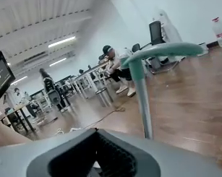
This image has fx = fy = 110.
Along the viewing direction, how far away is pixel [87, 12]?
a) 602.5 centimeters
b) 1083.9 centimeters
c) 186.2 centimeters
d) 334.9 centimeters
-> d
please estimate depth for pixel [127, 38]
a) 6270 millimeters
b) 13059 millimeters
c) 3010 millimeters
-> c
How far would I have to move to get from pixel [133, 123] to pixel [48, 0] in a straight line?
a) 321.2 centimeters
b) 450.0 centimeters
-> a
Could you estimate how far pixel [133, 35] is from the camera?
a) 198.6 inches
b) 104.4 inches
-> b
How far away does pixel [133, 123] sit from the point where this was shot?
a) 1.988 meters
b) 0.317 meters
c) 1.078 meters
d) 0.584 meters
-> c
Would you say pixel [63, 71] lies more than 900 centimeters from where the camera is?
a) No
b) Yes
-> a
